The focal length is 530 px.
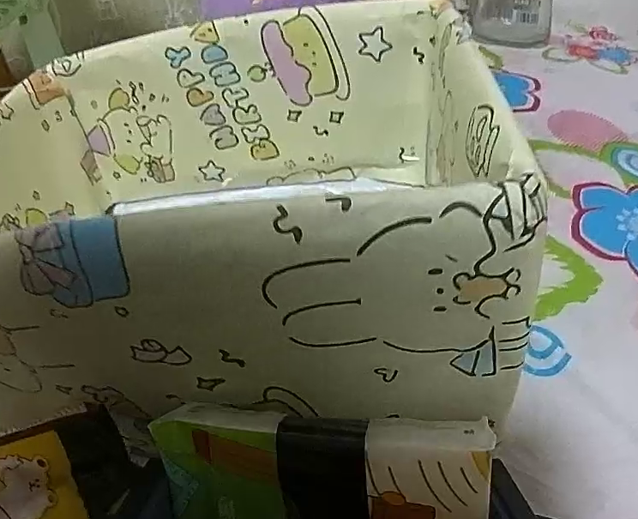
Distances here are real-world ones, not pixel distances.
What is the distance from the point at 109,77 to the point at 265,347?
0.573 ft

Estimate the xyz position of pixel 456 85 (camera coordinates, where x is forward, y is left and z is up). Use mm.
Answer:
(153, -41, 54)

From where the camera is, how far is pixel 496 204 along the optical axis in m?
0.089

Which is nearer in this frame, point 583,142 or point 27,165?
point 27,165

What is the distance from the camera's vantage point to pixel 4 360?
126mm

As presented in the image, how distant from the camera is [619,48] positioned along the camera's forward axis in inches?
16.15

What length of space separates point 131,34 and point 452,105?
532 millimetres

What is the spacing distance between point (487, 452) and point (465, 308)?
0.029 meters

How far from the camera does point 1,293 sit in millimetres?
106

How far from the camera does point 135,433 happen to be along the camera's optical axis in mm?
148

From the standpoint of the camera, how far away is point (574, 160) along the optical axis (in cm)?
26.9

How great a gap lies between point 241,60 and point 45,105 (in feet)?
0.311

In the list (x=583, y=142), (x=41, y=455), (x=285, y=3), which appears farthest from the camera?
(x=285, y=3)

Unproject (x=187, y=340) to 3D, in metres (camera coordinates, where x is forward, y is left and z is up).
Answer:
(0.117, 0.030, -0.018)

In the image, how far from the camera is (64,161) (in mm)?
232

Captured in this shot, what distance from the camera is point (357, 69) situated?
21.5 centimetres

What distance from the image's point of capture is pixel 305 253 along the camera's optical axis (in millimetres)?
96

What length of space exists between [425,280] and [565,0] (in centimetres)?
56.5

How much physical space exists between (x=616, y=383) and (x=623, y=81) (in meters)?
0.297

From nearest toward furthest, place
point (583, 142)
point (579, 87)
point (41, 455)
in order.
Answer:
point (41, 455), point (583, 142), point (579, 87)

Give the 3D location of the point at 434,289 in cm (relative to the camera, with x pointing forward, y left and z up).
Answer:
(10.0, -2.2, -0.6)

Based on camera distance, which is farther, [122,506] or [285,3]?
[285,3]

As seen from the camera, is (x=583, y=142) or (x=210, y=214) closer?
(x=210, y=214)
